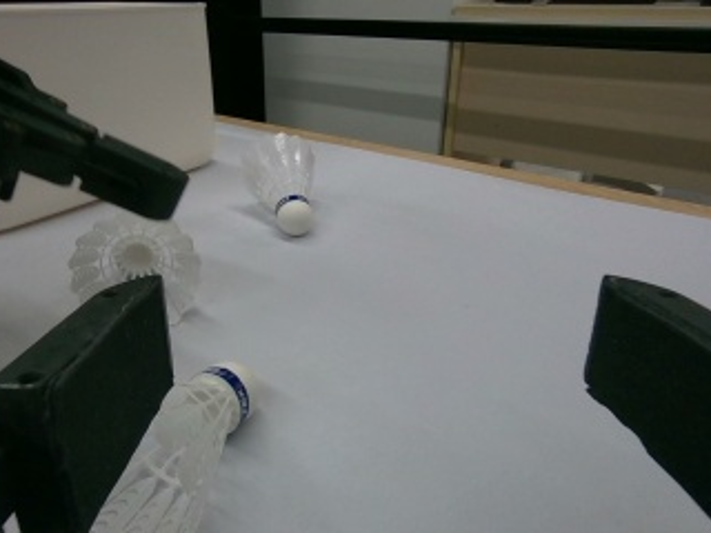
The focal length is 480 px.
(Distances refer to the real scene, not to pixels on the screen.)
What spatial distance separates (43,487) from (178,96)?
0.422 m

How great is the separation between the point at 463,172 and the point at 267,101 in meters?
1.545

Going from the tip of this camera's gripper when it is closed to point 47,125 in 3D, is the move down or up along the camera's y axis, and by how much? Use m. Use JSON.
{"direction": "up", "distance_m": 0.064}

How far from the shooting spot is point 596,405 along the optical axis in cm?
20.8

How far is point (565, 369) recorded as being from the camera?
9.00 inches

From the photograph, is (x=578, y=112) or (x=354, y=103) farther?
(x=354, y=103)

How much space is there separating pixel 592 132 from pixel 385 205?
3.825 ft

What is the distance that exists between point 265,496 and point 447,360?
0.106m

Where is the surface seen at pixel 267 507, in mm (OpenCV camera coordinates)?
(-30, 83, 165)

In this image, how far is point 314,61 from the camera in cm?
167.3

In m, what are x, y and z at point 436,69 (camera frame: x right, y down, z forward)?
(0.243, -0.593, 1.464)

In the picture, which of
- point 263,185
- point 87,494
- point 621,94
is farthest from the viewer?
point 621,94

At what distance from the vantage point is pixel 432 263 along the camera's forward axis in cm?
31.8

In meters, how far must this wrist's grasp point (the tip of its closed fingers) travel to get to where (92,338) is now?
0.061

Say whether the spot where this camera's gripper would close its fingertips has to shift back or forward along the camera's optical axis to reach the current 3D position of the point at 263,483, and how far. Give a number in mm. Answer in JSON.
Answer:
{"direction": "forward", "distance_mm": 60}

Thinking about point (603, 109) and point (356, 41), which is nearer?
point (603, 109)

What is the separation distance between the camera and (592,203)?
16.25 inches

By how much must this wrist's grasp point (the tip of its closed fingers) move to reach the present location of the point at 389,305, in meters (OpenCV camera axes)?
(0.015, 0.016, 0.161)

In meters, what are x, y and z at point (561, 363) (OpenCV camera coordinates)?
(0.097, 0.046, 0.233)

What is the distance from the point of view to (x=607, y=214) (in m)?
0.390

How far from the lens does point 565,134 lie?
1.376 m

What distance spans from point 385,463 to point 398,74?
1.516m

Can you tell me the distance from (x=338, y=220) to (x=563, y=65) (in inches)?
47.39

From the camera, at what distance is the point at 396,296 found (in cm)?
28.2

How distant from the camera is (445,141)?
1.552 metres

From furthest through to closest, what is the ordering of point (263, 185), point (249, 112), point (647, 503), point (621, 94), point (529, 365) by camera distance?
point (249, 112) > point (621, 94) > point (263, 185) > point (529, 365) > point (647, 503)

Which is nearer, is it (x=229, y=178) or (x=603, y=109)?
(x=229, y=178)
